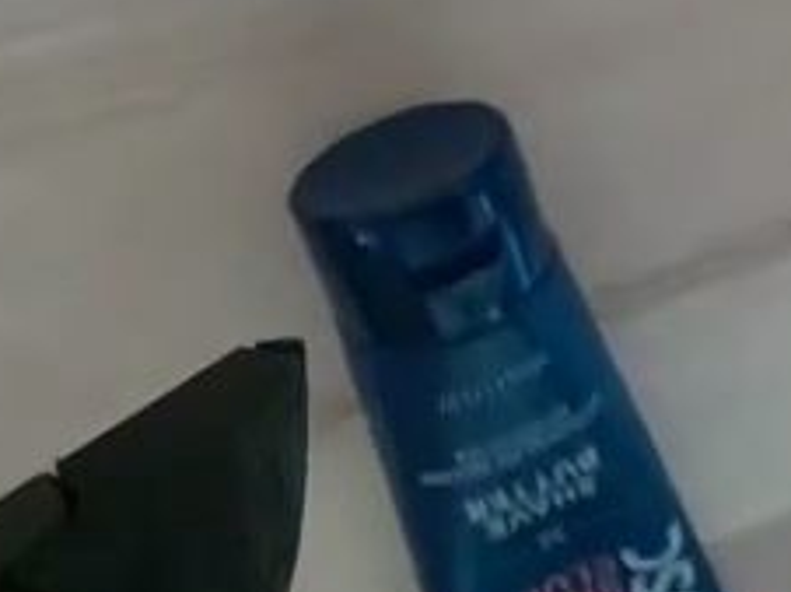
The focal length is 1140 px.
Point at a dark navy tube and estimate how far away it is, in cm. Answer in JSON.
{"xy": [505, 443], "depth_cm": 14.7}
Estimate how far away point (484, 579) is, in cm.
15.9
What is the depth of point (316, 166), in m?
0.15
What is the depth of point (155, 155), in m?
0.15
